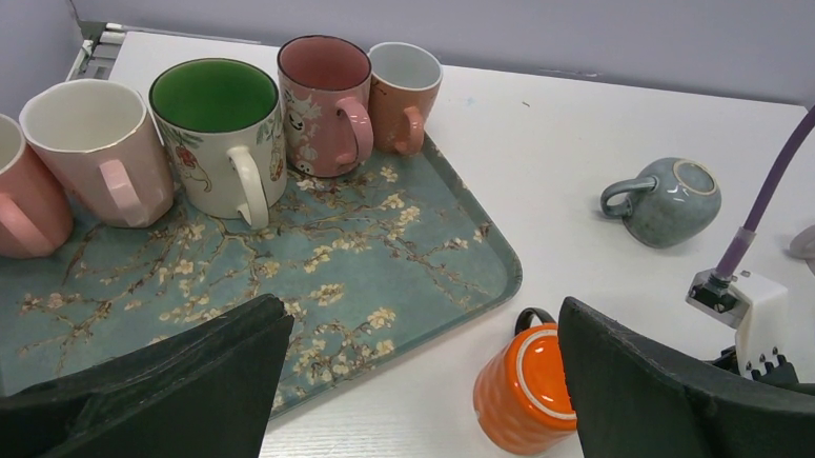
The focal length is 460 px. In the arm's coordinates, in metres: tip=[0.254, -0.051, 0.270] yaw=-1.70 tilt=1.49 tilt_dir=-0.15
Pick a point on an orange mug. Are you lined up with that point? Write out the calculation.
Orange mug: at (526, 415)
Where the gripper would land if it went straight down: (364, 455)
Offset right in the image ~ 0.109 m
Offset up in the image ~ 0.019 m
Image right, in the arm's axes = (cos(yaw), sin(yaw)) = (cos(-1.70), sin(-1.70)) = (-0.129, -0.992)
Image up, in the arm's axes = (-sin(yaw), cos(yaw)) = (0.992, -0.129)
Move = offset right * image right + offset up * image up = 0.109 * (-0.129, -0.992) + 0.019 * (0.992, -0.129) = (0.005, -0.111) m
New position = tip + move = (0.254, -0.051) + (0.005, -0.111) = (0.259, -0.162) m
Distance to move = sqrt(0.005**2 + (-0.111)**2) = 0.111 m
Lined up (within 0.02 m)? 0.111 >= 0.02, so no
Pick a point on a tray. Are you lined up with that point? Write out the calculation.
Tray: at (381, 253)
Where the gripper would land if it went straight down: (364, 455)
Offset right in the image ~ -0.002 m
Offset up in the image ~ 0.188 m
Image right, in the arm's axes = (cos(yaw), sin(yaw)) = (cos(-1.70), sin(-1.70)) = (-0.129, -0.992)
Image up, in the arm's axes = (-sin(yaw), cos(yaw)) = (0.992, -0.129)
Move = offset right * image right + offset up * image up = -0.002 * (-0.129, -0.992) + 0.188 * (0.992, -0.129) = (0.187, -0.022) m
New position = tip + move = (0.254, -0.051) + (0.187, -0.022) = (0.441, -0.073) m
Distance to move = sqrt(0.187**2 + (-0.022)**2) = 0.188 m
Lined up (within 0.02 m)? 0.188 >= 0.02, so no
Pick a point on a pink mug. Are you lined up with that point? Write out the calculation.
Pink mug: at (322, 62)
Where the gripper would land if it went straight down: (364, 455)
Offset right in the image ~ -0.082 m
Offset up in the image ~ 0.335 m
Image right, in the arm's axes = (cos(yaw), sin(yaw)) = (cos(-1.70), sin(-1.70)) = (-0.129, -0.992)
Image up, in the arm's axes = (-sin(yaw), cos(yaw)) = (0.992, -0.129)
Move = offset right * image right + offset up * image up = -0.082 * (-0.129, -0.992) + 0.335 * (0.992, -0.129) = (0.343, 0.038) m
New position = tip + move = (0.254, -0.051) + (0.343, 0.038) = (0.597, -0.013) m
Distance to move = sqrt(0.343**2 + 0.038**2) = 0.345 m
Lined up (within 0.02 m)? 0.345 >= 0.02, so no
